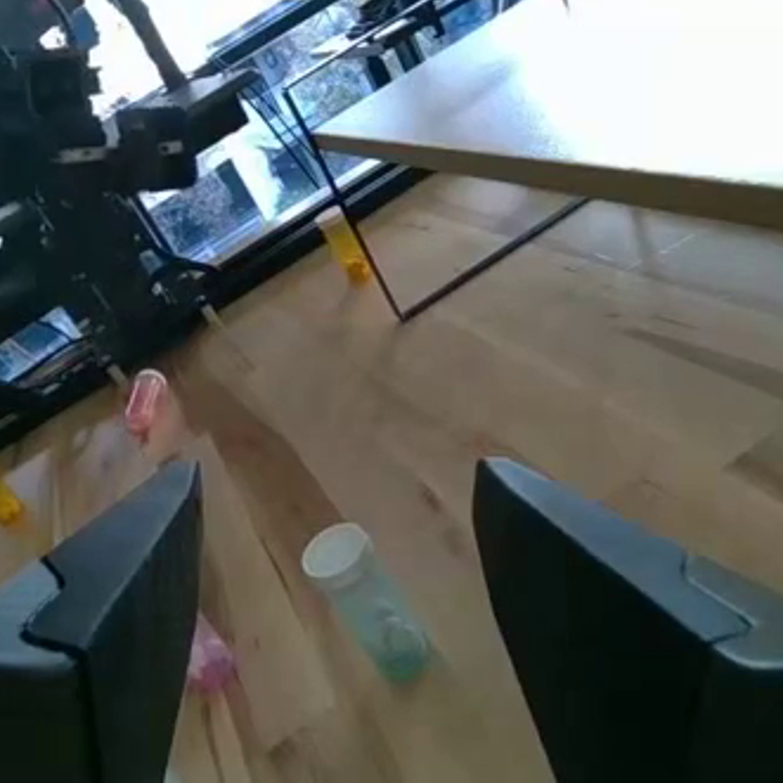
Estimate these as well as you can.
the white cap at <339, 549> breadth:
0.026 m.
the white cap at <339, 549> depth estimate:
0.285 m.
